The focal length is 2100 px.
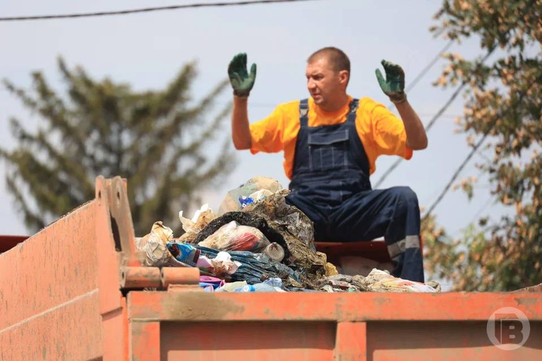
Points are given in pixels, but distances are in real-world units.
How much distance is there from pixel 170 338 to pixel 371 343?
70 centimetres

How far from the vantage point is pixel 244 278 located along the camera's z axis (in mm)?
7312

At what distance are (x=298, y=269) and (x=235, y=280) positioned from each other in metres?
0.66

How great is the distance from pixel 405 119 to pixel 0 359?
3.37 m

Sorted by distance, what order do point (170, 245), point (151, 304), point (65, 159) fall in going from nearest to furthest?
point (151, 304) → point (170, 245) → point (65, 159)

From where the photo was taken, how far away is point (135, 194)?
43781mm

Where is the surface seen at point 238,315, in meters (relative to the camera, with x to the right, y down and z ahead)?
(-0.09, 0.37, 5.71)

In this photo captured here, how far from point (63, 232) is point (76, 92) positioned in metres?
40.0

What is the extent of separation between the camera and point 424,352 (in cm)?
616

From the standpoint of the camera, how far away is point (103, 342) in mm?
5852

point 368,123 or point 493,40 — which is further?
point 493,40

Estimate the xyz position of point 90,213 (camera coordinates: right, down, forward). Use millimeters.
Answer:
(-540, 98, 6258)

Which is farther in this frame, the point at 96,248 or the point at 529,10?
the point at 529,10

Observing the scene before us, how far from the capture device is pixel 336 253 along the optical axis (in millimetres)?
9664

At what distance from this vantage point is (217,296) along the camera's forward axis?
5.69m

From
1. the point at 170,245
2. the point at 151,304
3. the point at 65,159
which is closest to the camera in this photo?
the point at 151,304

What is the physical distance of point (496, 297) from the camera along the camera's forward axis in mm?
6305

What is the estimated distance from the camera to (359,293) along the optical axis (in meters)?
6.03

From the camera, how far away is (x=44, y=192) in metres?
43.6

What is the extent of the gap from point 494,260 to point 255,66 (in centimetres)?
1169

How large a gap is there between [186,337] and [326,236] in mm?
4417

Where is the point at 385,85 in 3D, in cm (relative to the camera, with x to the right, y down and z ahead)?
(54, -45, 994)

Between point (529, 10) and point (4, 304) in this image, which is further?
point (529, 10)
